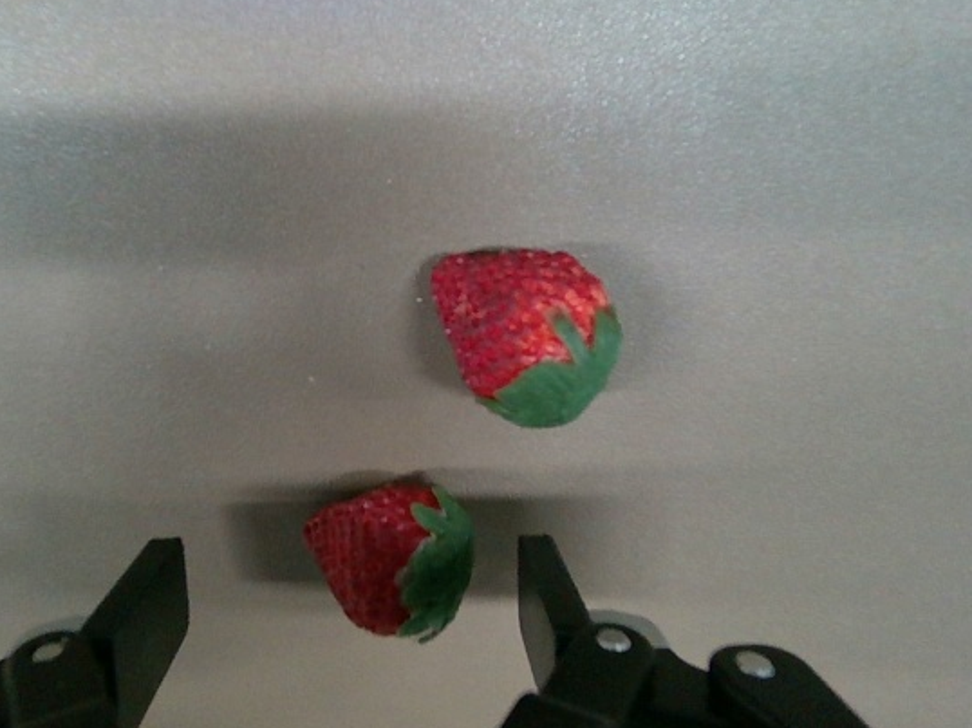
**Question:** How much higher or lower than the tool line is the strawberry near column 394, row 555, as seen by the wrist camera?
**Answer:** 14 millimetres up

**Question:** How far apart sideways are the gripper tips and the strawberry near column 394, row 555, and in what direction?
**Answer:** 10 millimetres right

